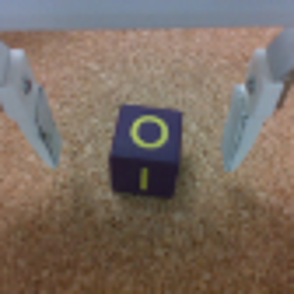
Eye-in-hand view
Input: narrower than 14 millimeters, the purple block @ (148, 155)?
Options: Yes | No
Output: No
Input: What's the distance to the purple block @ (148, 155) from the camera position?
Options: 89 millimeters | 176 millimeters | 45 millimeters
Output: 176 millimeters
